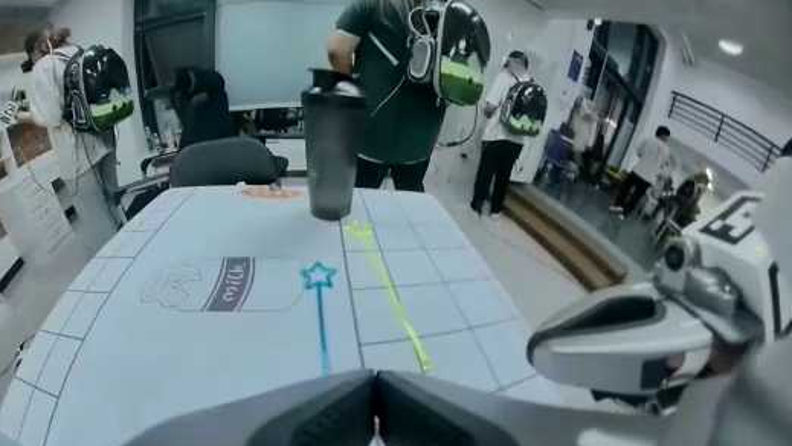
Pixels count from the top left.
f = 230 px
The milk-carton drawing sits 0.233 m from the camera.
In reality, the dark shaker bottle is 0.074 m wide.
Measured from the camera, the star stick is 0.214 m away.
